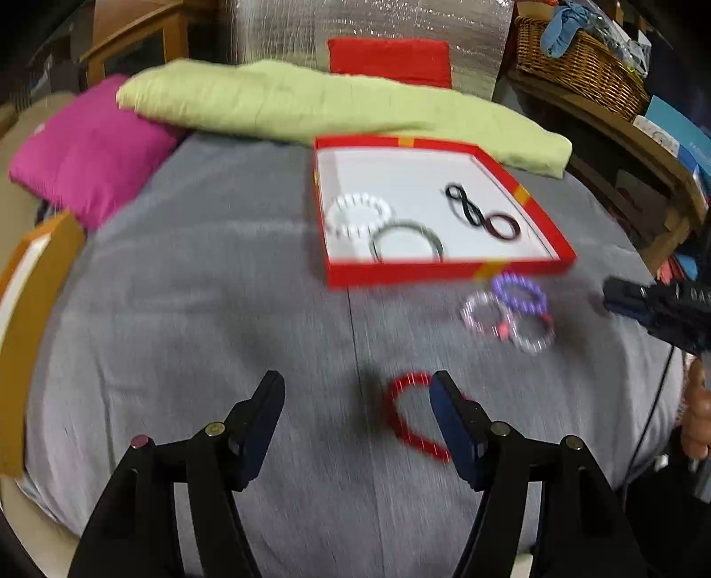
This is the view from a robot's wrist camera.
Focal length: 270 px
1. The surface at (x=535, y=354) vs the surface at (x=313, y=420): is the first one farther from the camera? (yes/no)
yes
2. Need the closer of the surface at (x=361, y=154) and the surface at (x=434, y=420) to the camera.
I'd say the surface at (x=434, y=420).
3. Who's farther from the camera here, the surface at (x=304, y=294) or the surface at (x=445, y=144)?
The surface at (x=445, y=144).
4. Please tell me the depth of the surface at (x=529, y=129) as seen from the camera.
Somewhere near 390 millimetres.
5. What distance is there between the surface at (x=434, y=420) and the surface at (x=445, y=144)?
roughly 398 millimetres
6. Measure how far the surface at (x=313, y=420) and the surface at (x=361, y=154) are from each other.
My estimate is 355 millimetres.
